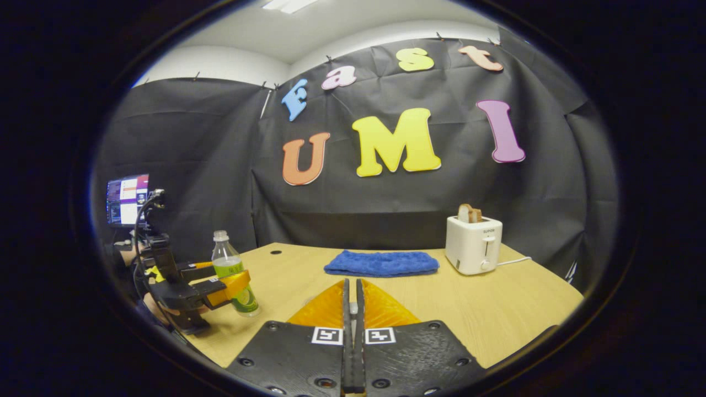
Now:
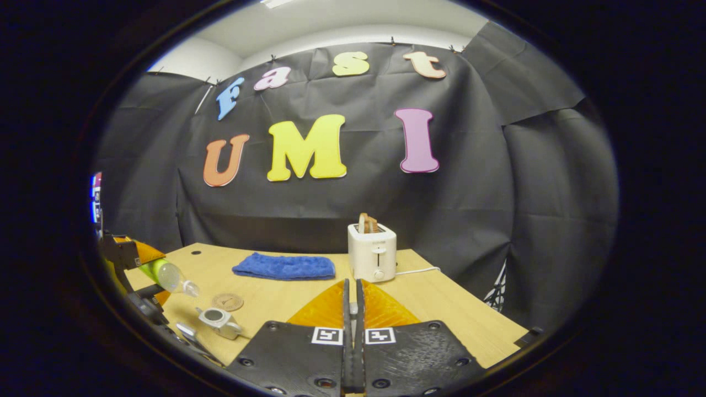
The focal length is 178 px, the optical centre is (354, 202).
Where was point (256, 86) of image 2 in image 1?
[323, 85]
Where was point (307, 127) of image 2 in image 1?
[393, 121]
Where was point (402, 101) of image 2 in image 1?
[477, 93]
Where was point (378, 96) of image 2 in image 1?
[453, 89]
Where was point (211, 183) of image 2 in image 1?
[293, 182]
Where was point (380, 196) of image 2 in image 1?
[476, 187]
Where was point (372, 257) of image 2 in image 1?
[481, 246]
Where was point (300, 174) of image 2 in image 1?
[393, 168]
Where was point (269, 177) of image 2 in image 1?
[359, 173]
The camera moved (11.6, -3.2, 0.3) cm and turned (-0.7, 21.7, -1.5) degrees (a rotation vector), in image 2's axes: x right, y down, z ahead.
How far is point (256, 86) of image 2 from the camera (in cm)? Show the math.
Match in image 1: (323, 85)
Lens distortion: too large to triangulate
Depth by eye ~ 73.5 cm
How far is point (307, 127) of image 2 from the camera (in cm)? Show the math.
Match in image 1: (393, 121)
Lens distortion: too large to triangulate
Depth by eye ~ 69.7 cm
